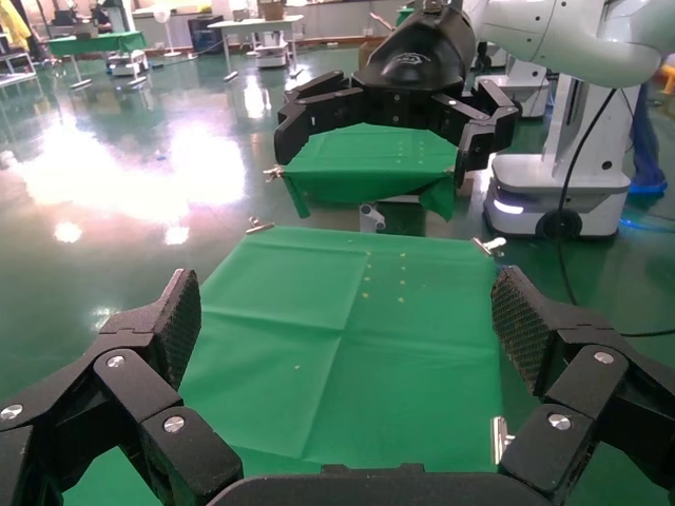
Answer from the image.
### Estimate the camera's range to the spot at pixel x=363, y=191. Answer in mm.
1623

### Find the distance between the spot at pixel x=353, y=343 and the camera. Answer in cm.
82.4

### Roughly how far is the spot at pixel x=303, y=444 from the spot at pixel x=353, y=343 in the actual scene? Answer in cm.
22.3

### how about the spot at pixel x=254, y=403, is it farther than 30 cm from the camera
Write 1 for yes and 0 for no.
1

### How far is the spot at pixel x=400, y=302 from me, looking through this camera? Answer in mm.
929

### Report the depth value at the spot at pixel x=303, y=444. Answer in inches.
25.5

